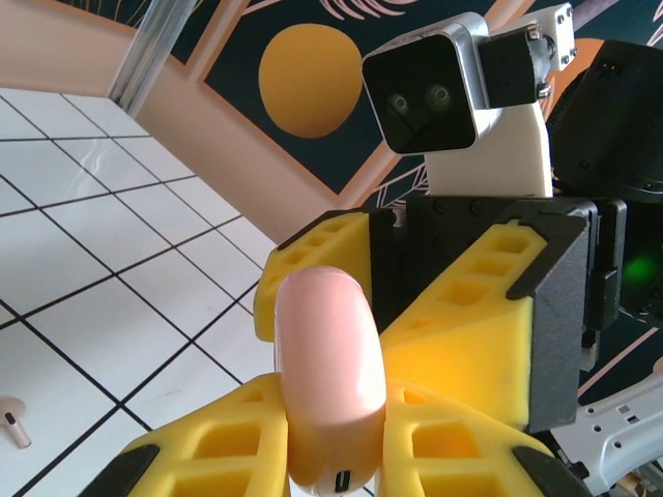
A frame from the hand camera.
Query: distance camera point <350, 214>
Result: Roughly 17.0 centimeters.
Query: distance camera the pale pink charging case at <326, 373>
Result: Roughly 7.2 centimeters.
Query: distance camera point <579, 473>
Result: Roughly 35.5 centimeters.
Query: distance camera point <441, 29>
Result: Roughly 13.0 centimeters.
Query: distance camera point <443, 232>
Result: Roughly 16.5 centimeters.
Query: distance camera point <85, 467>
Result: Roughly 26.3 centimeters.
